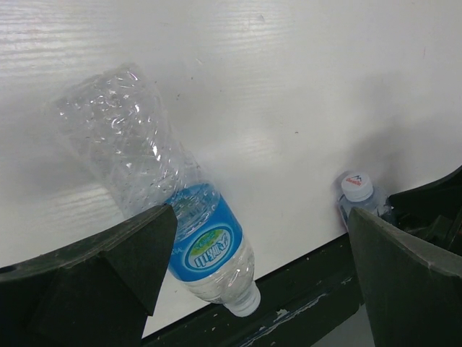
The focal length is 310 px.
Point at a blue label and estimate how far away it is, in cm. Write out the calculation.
Location: (206, 249)
Edge pixels: (176, 277), (235, 218)
Size in the image = √((235 - 176)² + (277 - 218)²) = 83 px
True size ≈ 5.8 cm
Depth = focal length · true size / size in the image = 310 · 5.8 / 83 = 21.7 cm
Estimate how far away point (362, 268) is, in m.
0.126
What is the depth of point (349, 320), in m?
0.454
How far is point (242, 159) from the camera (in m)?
0.286
